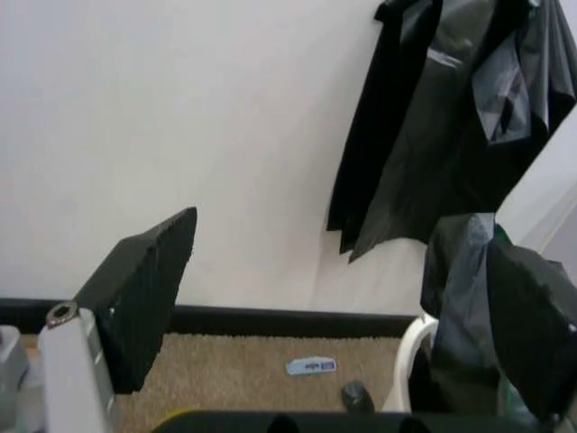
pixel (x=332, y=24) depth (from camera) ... 376 mm
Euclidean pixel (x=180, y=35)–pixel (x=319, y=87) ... 184 mm
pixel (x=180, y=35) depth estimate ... 344 mm
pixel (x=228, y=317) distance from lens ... 550 mm
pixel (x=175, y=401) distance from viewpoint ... 460 mm
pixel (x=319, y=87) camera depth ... 408 mm
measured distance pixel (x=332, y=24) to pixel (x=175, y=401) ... 475 mm
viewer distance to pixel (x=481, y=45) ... 372 mm
